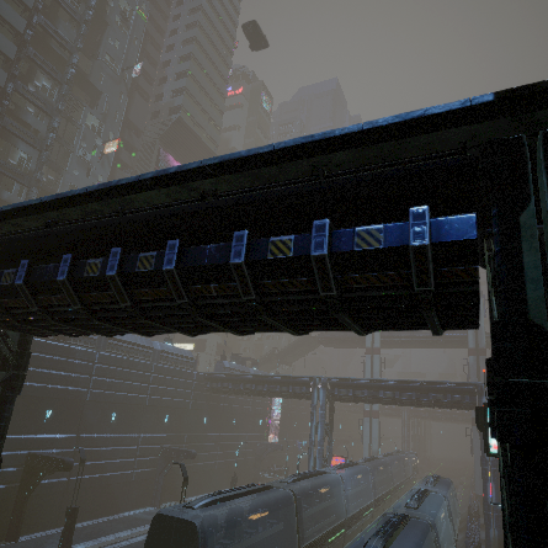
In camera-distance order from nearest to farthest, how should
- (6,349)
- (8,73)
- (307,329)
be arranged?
(307,329), (6,349), (8,73)

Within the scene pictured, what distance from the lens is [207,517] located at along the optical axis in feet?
51.6

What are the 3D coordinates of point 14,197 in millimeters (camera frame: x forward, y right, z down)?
(38491, -24274, -7004)

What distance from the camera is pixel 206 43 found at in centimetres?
6136

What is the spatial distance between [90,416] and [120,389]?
2.98m

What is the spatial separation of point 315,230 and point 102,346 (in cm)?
2965

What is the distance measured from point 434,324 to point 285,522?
17.5m

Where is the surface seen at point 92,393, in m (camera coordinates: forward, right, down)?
(29.35, -13.39, 8.96)

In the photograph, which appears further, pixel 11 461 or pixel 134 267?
pixel 11 461

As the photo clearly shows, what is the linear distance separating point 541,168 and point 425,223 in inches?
57.5

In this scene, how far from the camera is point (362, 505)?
103 ft

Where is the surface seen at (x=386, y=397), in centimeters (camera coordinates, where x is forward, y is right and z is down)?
(3271, 962, 1059)

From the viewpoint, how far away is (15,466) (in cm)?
2418

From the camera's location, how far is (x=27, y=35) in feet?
128

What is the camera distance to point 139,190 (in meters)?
7.18

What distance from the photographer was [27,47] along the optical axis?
39.2 meters

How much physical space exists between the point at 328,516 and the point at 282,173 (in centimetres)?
2576

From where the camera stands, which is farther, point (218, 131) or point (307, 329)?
point (218, 131)

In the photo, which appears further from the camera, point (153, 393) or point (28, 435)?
point (153, 393)

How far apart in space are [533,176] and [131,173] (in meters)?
55.1

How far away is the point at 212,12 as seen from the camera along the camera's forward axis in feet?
209

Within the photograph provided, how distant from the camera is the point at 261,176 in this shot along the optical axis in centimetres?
643

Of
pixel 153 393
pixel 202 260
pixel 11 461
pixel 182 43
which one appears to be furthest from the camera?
pixel 182 43
